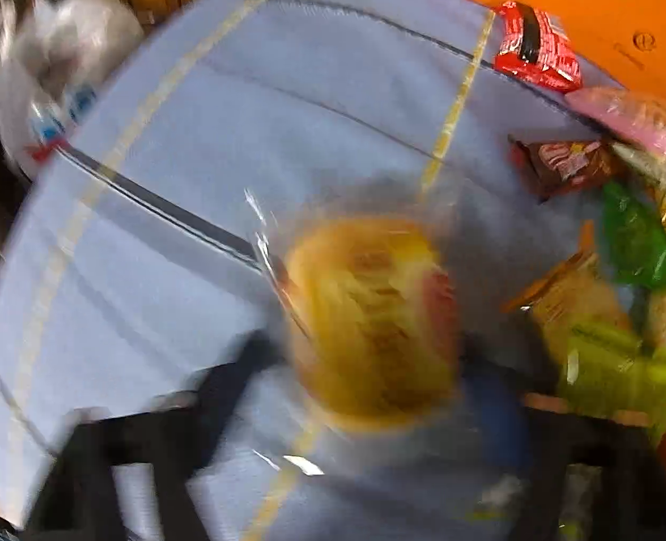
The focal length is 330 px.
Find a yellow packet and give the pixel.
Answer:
(374, 319)

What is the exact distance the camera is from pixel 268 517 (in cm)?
10.1

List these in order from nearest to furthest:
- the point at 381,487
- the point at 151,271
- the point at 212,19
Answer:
the point at 381,487 → the point at 151,271 → the point at 212,19

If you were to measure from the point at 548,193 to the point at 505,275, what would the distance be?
1.71 inches

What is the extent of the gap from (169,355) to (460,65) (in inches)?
7.90

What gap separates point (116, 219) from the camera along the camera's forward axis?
130mm

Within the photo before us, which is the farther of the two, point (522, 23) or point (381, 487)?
point (522, 23)

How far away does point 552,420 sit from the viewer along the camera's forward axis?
0.193ft

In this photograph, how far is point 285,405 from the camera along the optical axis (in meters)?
0.111

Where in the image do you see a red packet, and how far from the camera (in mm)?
(536, 48), 130 mm

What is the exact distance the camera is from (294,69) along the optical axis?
0.475ft

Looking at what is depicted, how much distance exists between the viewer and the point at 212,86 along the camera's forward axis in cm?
14.5

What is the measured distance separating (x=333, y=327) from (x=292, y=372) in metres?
0.035

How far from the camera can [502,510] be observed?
9.6 cm

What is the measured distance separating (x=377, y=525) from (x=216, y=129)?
18.5 centimetres

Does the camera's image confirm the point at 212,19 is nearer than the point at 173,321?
No

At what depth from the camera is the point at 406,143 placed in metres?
0.133

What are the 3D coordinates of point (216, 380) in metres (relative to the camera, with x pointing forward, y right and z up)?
(0.085, -0.033, -0.031)

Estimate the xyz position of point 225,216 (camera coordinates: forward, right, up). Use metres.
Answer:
(0.128, -0.044, 0.022)
